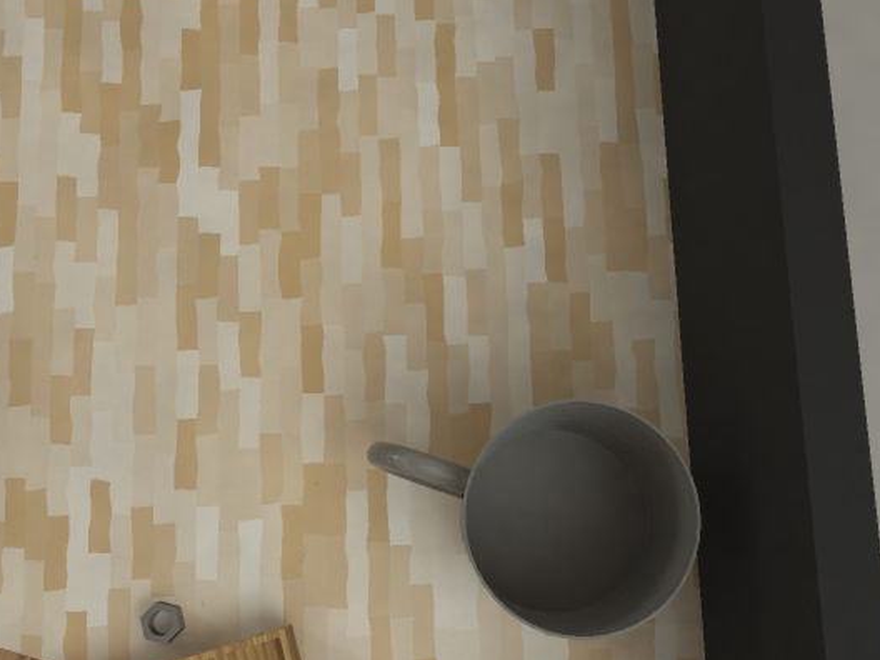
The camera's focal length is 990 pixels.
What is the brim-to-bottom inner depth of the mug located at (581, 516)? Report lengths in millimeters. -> 92
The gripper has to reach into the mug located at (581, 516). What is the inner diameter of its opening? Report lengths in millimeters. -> 82
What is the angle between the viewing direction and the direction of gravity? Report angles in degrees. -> 12
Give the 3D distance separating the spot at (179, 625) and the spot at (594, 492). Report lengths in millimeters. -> 191
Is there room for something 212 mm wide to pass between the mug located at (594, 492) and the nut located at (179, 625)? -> no
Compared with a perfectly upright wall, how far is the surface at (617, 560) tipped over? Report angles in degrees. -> 90
